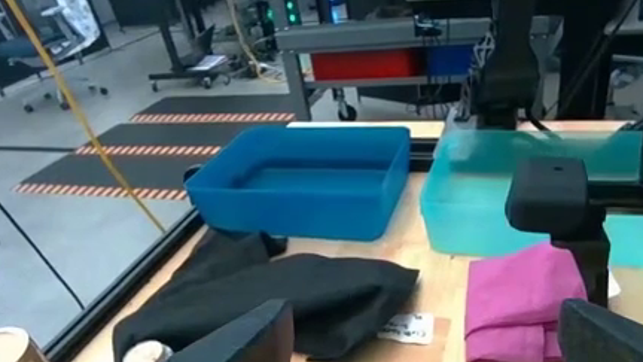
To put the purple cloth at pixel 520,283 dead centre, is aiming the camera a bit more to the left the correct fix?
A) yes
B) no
B
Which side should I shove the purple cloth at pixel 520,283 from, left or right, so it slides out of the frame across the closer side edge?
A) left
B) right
A
